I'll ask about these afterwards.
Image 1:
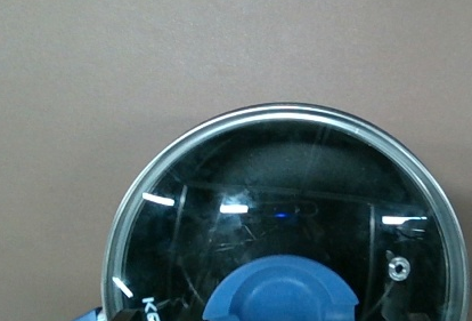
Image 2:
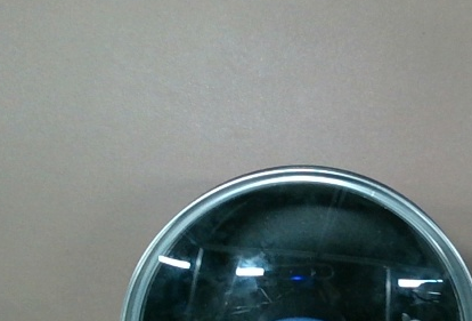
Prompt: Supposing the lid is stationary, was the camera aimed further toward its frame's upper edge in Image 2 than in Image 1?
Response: yes

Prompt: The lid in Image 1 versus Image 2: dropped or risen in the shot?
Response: risen

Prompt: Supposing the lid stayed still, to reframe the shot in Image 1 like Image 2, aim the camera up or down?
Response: up

